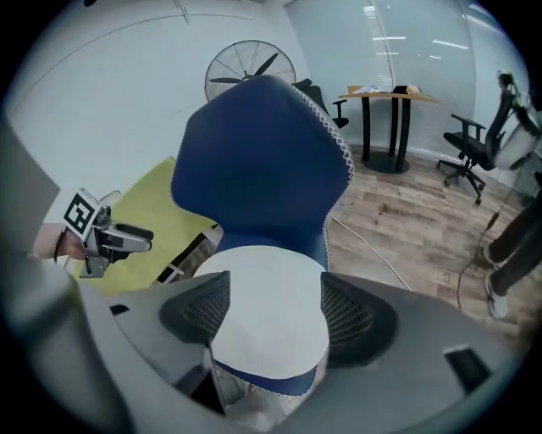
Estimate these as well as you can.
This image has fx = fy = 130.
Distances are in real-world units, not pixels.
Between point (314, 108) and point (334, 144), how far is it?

6.3 cm

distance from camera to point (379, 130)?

131.6 cm

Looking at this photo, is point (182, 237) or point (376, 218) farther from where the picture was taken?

point (376, 218)

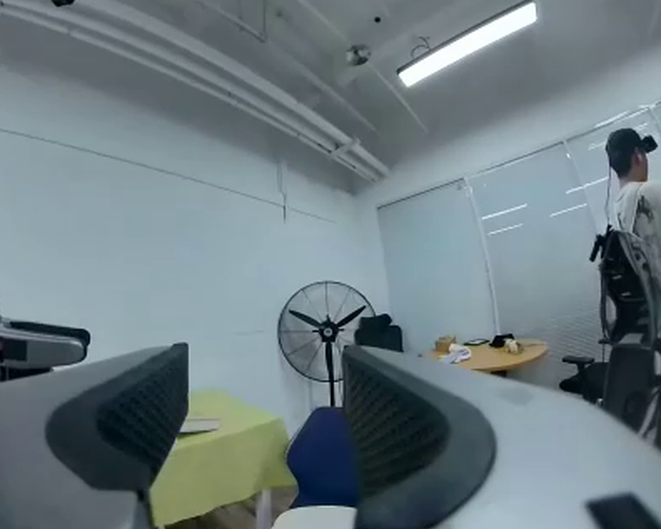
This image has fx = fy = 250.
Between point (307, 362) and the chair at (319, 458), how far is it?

110.4 cm

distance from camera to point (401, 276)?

313.8 cm

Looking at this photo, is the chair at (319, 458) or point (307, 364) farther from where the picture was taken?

point (307, 364)

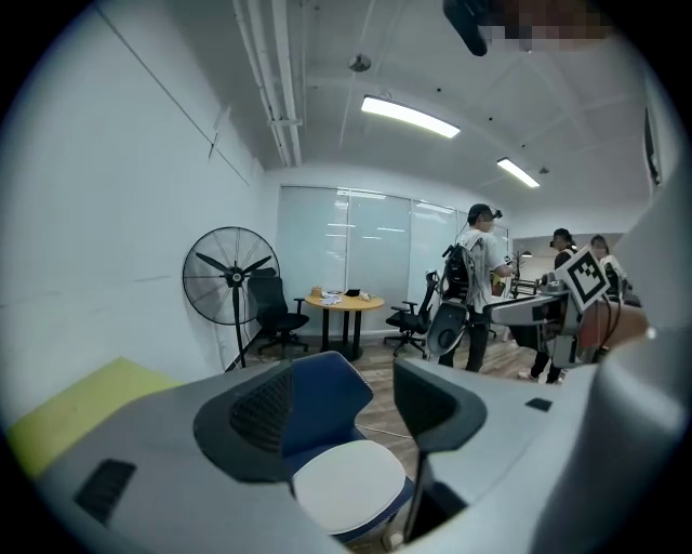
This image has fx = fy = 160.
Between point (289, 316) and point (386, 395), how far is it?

155.4 cm

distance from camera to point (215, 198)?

117.5 cm

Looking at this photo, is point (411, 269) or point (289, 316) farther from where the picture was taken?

point (411, 269)

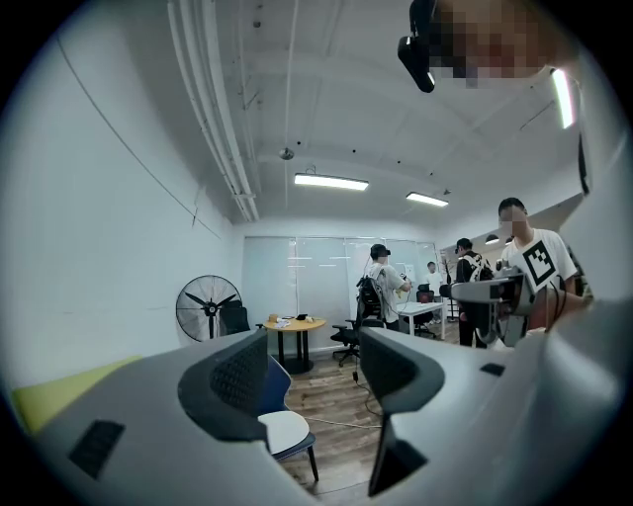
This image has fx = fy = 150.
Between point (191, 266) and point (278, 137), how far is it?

258.7 cm

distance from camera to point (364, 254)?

348.3 cm

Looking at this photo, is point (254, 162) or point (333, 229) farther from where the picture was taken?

point (333, 229)

